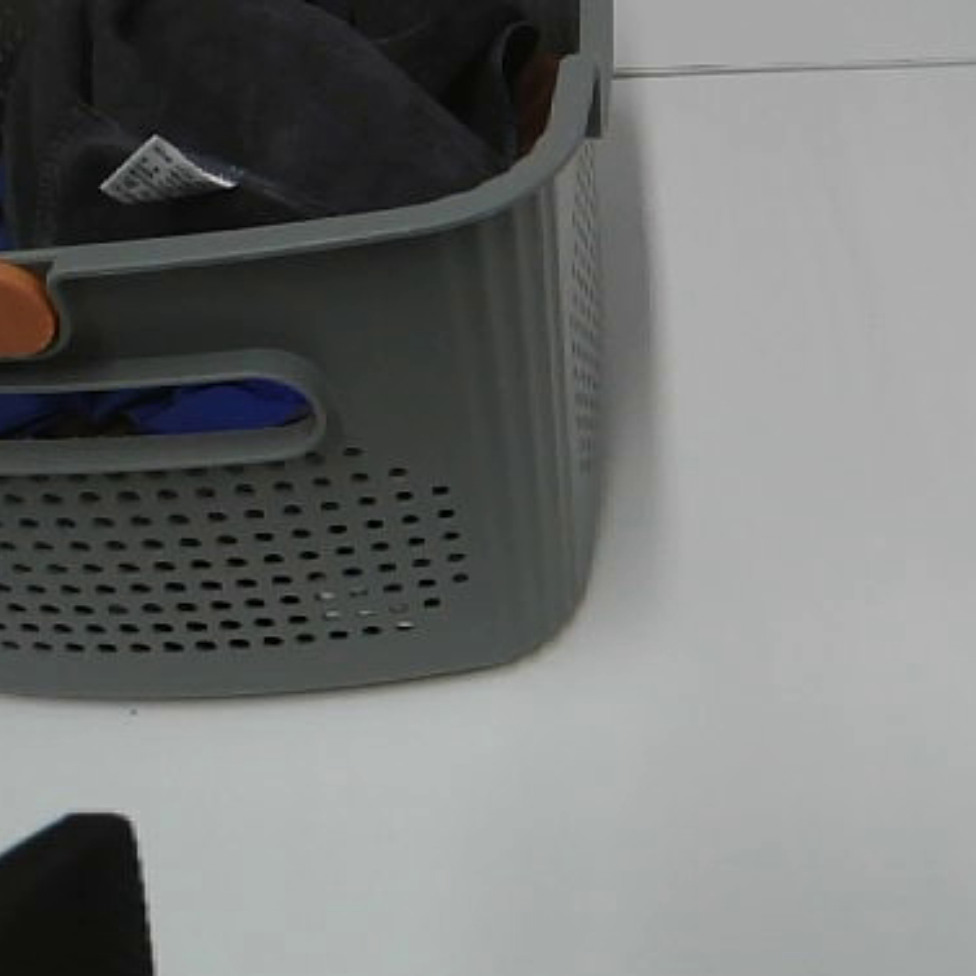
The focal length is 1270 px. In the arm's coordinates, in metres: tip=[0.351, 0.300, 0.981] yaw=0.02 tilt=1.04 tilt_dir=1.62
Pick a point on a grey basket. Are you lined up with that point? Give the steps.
Grey basket: pixel (345, 516)
Where the gripper would land if lowered straight down: below the image
Offset right in the image ≈ -0.089 m
Offset up in the image ≈ 0.186 m
Image right, in the arm's axes = (cos(yaw), sin(yaw)) = (cos(0.02), sin(0.02)) = (1.000, 0.020)
Image up, in the arm's axes = (-sin(yaw), cos(yaw)) = (-0.020, 1.000)
Move = offset right * image right + offset up * image up = -0.089 * (1.000, 0.020) + 0.186 * (-0.020, 1.000) = (-0.093, 0.184) m
Target = tip + move = (0.351, 0.300) + (-0.093, 0.184) = (0.258, 0.484) m
Length of the move = sqrt((-0.093)^2 + 0.184^2) = 0.206 m
Lined up (within 0.02 m)? 0.206 >= 0.02, so no
